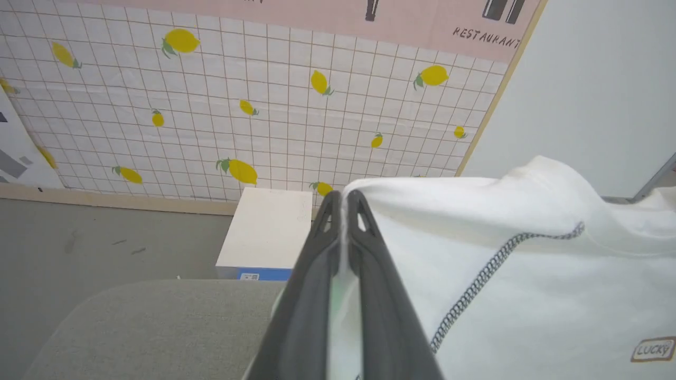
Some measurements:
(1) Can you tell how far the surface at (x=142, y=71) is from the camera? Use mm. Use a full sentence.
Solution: From the lens, the surface at (x=142, y=71) is about 570 millimetres away.
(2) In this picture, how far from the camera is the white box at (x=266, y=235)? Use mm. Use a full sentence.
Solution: Measured from the camera, the white box at (x=266, y=235) is 689 millimetres away.
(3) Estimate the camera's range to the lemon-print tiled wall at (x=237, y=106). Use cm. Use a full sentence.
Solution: In this image, the depth of the lemon-print tiled wall at (x=237, y=106) is roughly 64.0 centimetres.
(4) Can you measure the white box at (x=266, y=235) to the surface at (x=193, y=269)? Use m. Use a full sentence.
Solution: The real-world distance between the white box at (x=266, y=235) and the surface at (x=193, y=269) is approximately 0.251 metres.
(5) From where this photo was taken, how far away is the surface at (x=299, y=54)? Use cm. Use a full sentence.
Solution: From where the picture was taken, the surface at (x=299, y=54) is about 57.6 centimetres away.
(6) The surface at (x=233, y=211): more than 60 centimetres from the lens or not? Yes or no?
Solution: yes
